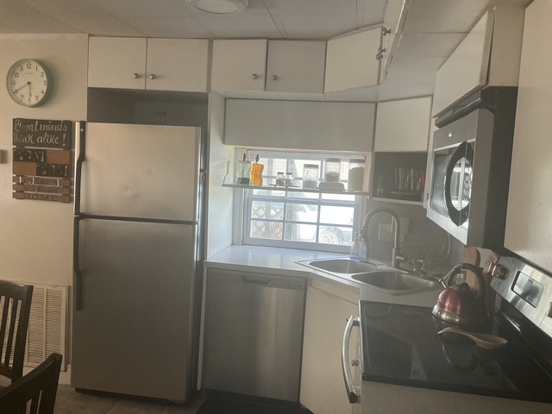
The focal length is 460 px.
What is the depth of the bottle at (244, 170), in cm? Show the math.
Endpoints: (245, 152), (243, 184)
True size ≈ 21.6 cm
Apparent size = √((245 − 243)² + (184 − 152)²) = 32 px
Distance from the camera = focal length × true size / apparent size = 460 × 21.6 / 32 = 310.5 cm
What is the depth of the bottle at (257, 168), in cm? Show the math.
Endpoints: (258, 154), (255, 185)
True size ≈ 21.1 cm
Apparent size = √((258 − 255)² + (185 − 154)²) = 31 px
Distance from the camera = focal length × true size / apparent size = 460 × 21.1 / 31 = 313.1 cm
